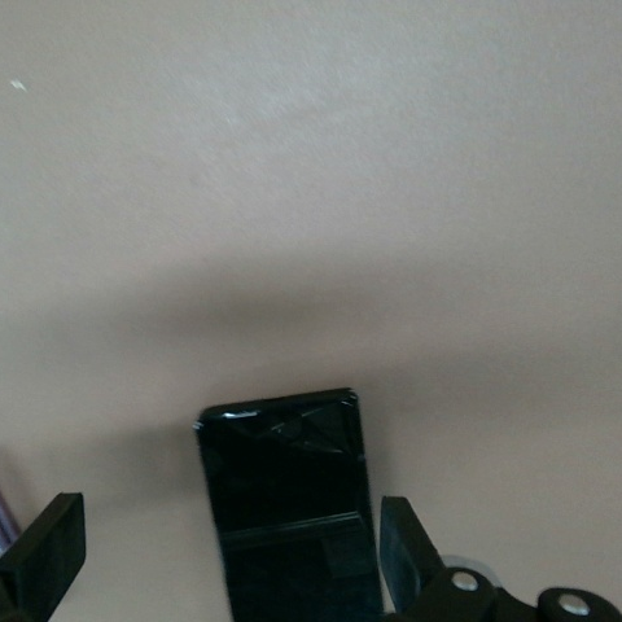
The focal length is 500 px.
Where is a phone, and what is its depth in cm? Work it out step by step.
Location: (283, 459)
Edges: (215, 524), (370, 503)
Span in pixels = √((370 - 215)² + (524 - 503)²) = 156 px
Physical span ≈ 6.9 cm
Depth = focal length · physical span / span in pixels = 500 · 6.9 / 156 = 22.1 cm
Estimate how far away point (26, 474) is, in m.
0.231
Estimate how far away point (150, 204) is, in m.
0.205
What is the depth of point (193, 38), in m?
0.191
